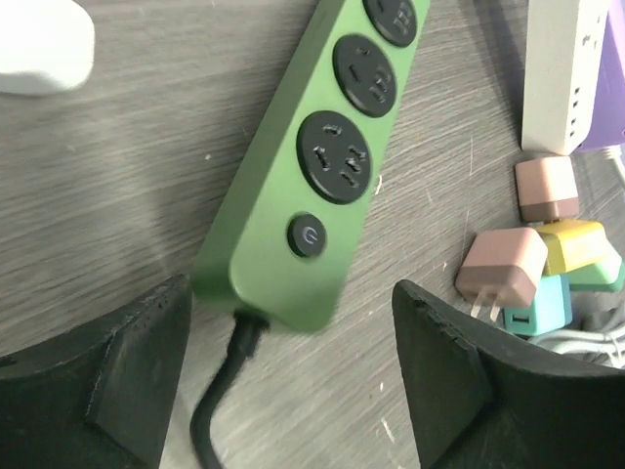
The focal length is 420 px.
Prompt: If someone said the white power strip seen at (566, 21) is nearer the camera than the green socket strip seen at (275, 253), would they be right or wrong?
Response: Wrong.

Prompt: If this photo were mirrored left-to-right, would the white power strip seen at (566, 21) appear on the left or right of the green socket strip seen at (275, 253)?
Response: Left.

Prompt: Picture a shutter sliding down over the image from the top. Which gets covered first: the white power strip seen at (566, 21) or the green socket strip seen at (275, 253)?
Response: The white power strip.

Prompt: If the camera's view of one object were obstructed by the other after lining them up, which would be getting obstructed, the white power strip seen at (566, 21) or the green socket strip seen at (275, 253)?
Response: The white power strip.

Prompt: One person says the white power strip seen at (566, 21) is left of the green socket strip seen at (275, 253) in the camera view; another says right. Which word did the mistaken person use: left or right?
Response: Left.

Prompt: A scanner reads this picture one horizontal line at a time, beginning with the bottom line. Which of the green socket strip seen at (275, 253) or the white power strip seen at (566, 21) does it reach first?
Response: The green socket strip.

